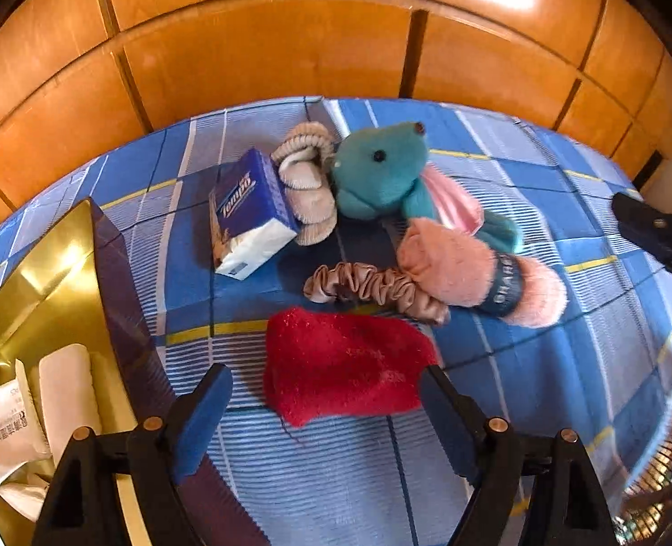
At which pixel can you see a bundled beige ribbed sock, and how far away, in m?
(308,188), 0.170 m

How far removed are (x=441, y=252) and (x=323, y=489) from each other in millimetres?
139

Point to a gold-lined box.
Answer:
[34,282]

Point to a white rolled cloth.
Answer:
(66, 394)

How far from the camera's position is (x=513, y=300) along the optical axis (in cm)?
13.7

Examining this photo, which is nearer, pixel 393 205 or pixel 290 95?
pixel 393 205

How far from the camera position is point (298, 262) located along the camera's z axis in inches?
7.06

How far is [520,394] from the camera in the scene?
0.456 ft

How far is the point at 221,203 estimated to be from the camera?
16.3 centimetres

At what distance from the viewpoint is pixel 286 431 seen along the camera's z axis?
12.7 cm

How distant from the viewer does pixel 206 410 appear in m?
0.08

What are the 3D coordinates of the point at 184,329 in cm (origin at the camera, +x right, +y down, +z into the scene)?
(-9.3, 3.4, 14.9)

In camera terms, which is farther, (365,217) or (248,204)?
(365,217)

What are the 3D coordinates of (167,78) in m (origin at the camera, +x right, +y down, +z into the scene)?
(-0.212, -0.257, 0.240)

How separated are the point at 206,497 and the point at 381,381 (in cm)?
10.8

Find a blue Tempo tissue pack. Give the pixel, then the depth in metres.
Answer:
(250,211), 0.142 metres

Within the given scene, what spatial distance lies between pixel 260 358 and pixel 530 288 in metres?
0.16

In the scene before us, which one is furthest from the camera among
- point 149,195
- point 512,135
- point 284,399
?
point 512,135

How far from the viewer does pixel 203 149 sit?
0.24 meters

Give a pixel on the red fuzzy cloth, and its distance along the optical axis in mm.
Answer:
[345, 365], 120 mm

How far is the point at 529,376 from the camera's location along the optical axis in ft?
0.48

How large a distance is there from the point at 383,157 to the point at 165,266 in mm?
165

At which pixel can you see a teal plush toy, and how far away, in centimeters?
(383, 170), 16.0 centimeters
